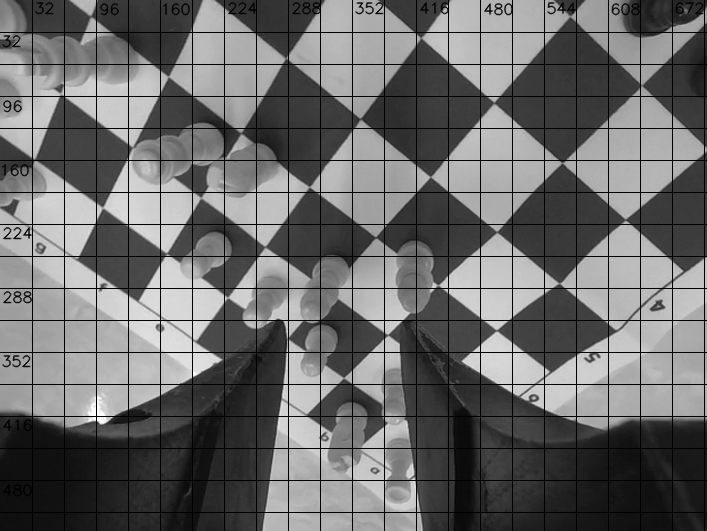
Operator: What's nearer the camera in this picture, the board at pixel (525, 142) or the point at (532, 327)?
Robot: board at pixel (525, 142)
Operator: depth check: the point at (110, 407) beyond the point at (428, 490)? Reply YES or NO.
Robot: YES
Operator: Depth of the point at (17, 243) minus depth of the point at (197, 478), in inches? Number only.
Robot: 6.7
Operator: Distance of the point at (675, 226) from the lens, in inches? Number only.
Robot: 7.1
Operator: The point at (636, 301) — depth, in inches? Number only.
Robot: 7.7
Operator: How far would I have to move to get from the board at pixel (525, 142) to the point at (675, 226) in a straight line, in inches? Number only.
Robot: 2.9
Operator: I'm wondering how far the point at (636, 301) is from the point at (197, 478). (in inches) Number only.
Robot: 7.9
